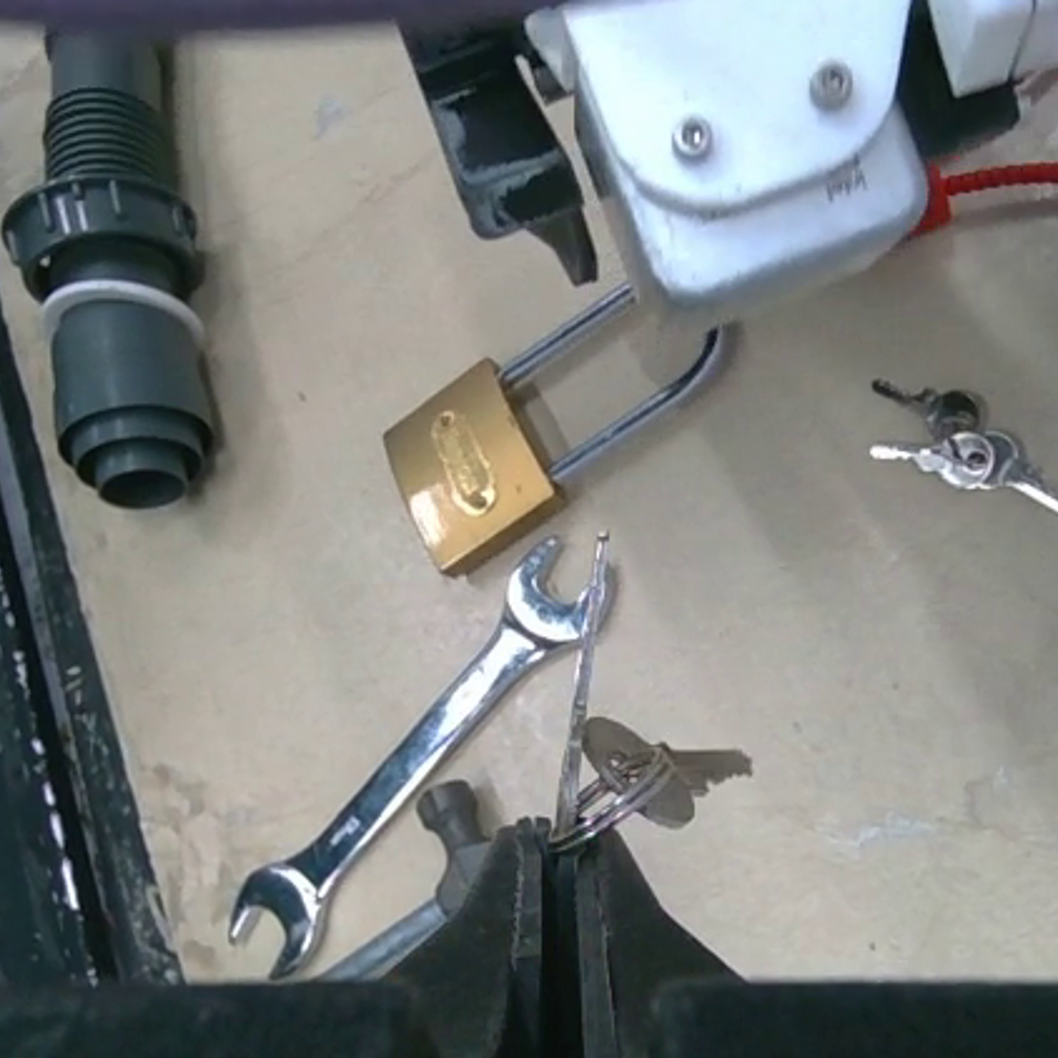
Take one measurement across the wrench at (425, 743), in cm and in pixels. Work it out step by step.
Physical size: about 13.5 cm
Opposite edges: (279, 917), (549, 597)
Size in pixels = sqrt((549 - 279)^2 + (917 - 597)^2) = 419 px
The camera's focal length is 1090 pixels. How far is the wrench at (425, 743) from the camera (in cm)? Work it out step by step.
Distance from the camera = focal length * physical size / size in pixels = 1090 * 13.5 / 419 = 35.1 cm
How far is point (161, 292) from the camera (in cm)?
38.9
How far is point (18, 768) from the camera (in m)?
0.418
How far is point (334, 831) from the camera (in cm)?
34.5
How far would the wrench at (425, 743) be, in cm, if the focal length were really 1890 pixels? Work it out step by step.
Distance from the camera = focal length * physical size / size in pixels = 1890 * 13.5 / 419 = 60.9 cm
